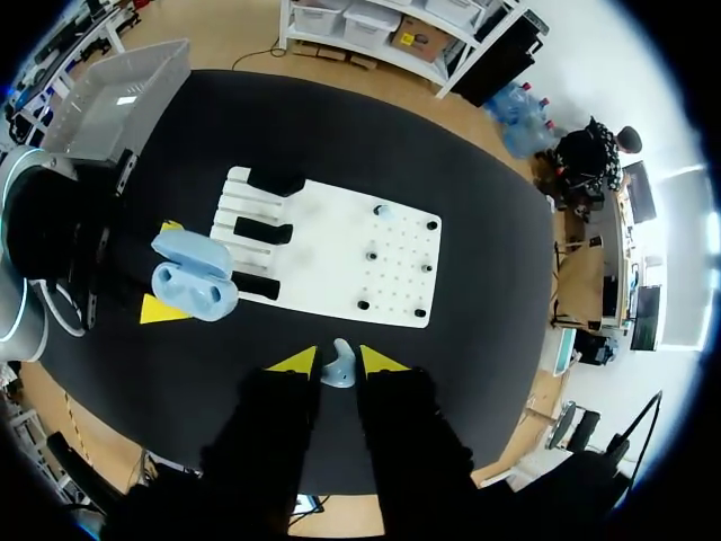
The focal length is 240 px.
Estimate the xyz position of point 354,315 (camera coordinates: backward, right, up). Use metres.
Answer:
(-0.284, 0.009, -0.063)

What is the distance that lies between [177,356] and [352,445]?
0.27m

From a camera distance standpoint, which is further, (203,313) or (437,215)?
(437,215)

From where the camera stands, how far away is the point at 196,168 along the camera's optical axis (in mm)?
257

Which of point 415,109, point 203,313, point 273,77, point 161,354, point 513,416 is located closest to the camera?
point 203,313

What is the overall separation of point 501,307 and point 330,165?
1.193ft

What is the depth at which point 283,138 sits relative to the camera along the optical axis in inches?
11.34

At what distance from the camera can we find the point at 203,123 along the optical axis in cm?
26.1

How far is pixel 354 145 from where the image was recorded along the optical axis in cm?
31.0

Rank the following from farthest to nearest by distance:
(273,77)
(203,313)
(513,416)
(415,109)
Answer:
(415,109)
(513,416)
(273,77)
(203,313)

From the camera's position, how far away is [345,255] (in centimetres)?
28.6

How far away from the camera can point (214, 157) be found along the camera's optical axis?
0.26 meters

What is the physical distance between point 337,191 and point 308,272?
0.11 metres

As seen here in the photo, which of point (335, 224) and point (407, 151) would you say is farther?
point (407, 151)

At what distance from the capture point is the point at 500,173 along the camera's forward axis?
37.7 centimetres

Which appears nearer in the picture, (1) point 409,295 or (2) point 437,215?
(1) point 409,295

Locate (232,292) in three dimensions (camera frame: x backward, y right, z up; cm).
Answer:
(-11.1, -5.8, -1.5)

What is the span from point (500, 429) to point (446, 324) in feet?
1.11

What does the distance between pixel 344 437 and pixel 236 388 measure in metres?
0.17

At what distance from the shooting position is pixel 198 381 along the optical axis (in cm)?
23.7

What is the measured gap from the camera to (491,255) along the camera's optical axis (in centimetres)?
35.0

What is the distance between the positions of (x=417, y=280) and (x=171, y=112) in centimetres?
46.5

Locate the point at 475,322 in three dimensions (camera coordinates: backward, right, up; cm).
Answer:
(-33.3, 20.7, -9.6)
